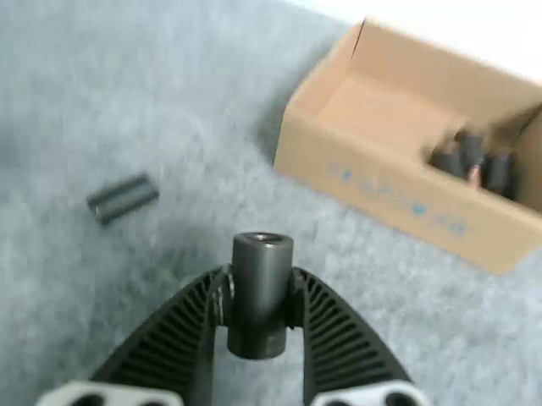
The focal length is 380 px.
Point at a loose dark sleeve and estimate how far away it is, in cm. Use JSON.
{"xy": [123, 197], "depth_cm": 20.4}
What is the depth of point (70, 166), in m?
0.222
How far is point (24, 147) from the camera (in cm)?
22.5
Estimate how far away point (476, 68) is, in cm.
28.8
